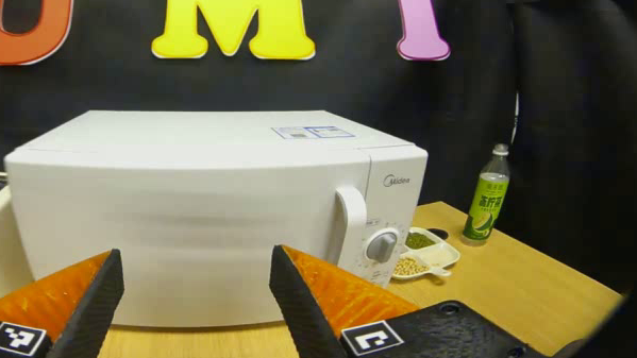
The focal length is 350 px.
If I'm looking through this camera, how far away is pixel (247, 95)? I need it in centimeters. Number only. 65.9
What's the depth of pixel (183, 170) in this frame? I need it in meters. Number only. 0.244
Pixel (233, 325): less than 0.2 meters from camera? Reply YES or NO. NO.
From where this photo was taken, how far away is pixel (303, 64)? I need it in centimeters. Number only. 68.3
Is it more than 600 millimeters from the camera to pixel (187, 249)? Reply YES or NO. NO.
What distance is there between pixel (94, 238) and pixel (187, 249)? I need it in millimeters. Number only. 81
